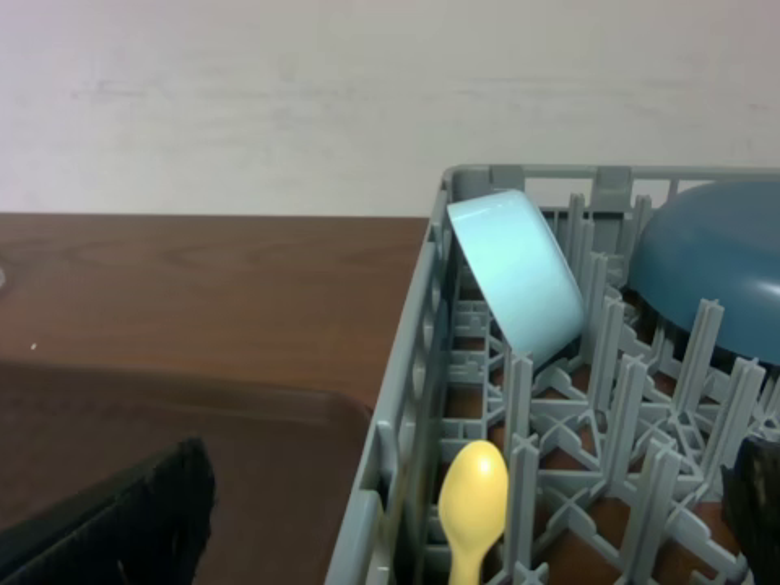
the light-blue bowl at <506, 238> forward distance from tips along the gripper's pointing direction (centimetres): 21
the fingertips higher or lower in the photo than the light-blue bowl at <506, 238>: lower
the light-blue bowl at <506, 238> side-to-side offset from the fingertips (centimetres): right 2
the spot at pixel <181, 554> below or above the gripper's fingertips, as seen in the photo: below
